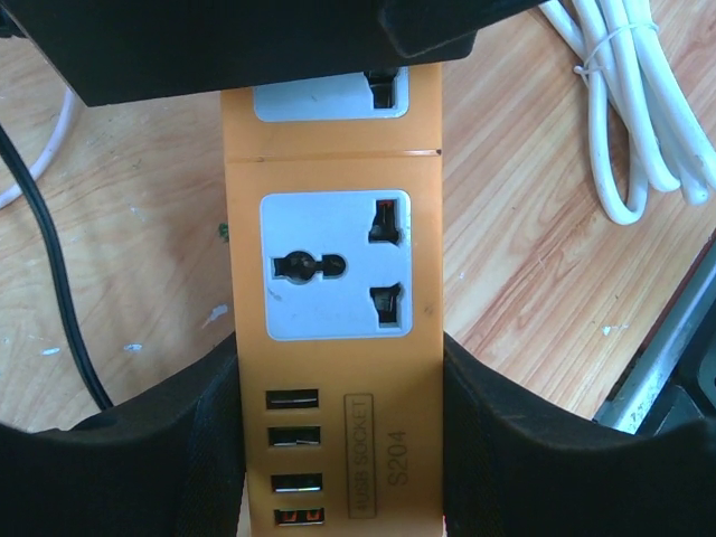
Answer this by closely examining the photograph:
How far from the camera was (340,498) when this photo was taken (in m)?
0.116

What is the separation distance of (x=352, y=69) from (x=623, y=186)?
190 mm

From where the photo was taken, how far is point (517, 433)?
72 millimetres

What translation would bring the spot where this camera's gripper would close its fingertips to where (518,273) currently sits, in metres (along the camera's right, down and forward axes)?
(0.069, -0.018, 0.048)

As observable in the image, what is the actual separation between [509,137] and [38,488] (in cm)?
19.9

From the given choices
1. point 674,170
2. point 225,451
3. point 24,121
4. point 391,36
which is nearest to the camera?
point 391,36

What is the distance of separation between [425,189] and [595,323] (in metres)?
0.139

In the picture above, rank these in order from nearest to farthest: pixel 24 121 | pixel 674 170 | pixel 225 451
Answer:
pixel 225 451, pixel 24 121, pixel 674 170

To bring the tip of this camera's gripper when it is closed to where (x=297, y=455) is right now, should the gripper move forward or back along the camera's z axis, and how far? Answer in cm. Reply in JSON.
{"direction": "back", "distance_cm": 3.5}

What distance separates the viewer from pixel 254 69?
0.080 meters

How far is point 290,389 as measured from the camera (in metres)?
0.112

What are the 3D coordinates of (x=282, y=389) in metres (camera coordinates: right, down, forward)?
(-0.018, 0.028, 0.112)

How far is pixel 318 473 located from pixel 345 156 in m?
0.075

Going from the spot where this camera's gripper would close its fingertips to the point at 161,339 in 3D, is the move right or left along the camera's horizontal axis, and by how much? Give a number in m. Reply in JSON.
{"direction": "left", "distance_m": 0.055}

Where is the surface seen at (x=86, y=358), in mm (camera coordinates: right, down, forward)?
(-77, 25, 134)

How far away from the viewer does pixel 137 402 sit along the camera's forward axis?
85mm

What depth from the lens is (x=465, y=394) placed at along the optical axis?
0.331 feet

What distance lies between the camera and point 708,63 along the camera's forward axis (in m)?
0.263

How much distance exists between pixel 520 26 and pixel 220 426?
0.206 metres

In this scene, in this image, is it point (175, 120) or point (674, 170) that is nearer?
point (175, 120)

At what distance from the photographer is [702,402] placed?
0.743 ft

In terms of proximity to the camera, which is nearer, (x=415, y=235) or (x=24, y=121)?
(x=415, y=235)

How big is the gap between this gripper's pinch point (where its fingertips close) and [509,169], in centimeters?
10.4

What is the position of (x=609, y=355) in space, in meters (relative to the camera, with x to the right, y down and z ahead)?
(0.109, 0.038, 0.211)

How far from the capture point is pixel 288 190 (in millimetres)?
108

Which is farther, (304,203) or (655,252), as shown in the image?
(655,252)

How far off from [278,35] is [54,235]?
0.324 ft
